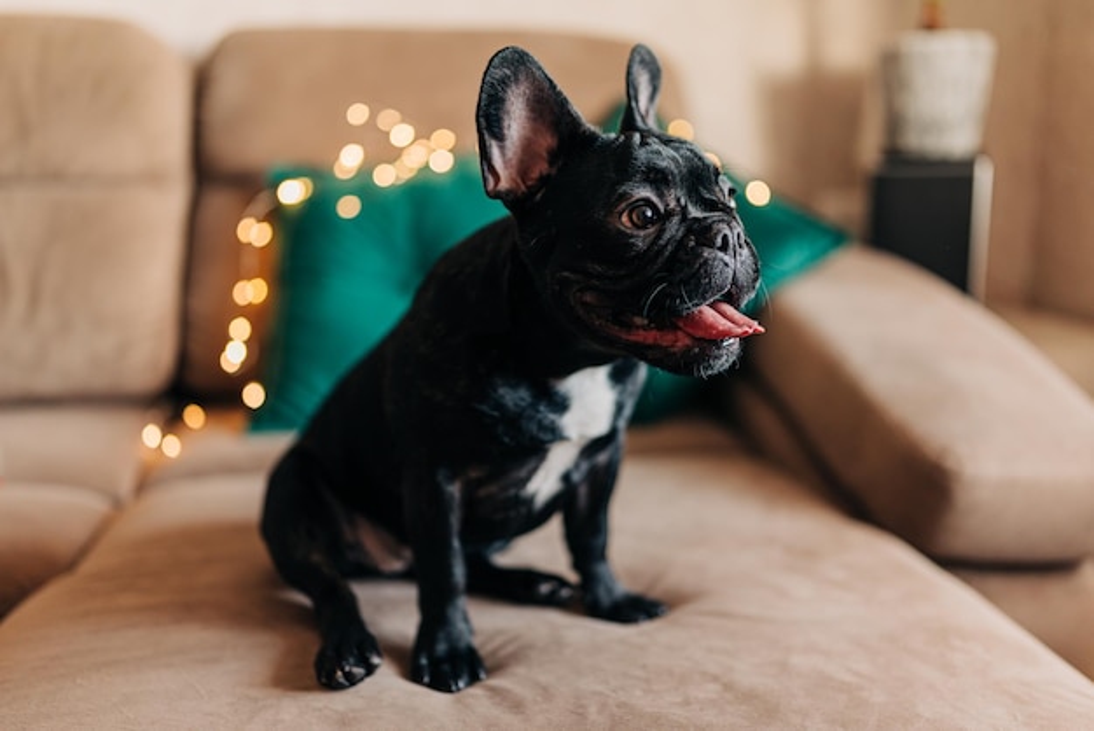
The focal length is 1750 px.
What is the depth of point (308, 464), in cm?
118.6
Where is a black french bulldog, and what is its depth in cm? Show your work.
Location: (514, 376)
Edge pixels: (331, 686), (656, 62)
Span in the image = √((656 - 331)² + (686 - 62)²) = 704 px
True span ≈ 43.0 cm
Distance from the camera = focal length · true span / span in the image = 1750 · 43.0 / 704 = 106.9 cm
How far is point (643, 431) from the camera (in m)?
1.504
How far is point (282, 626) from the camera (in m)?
1.117
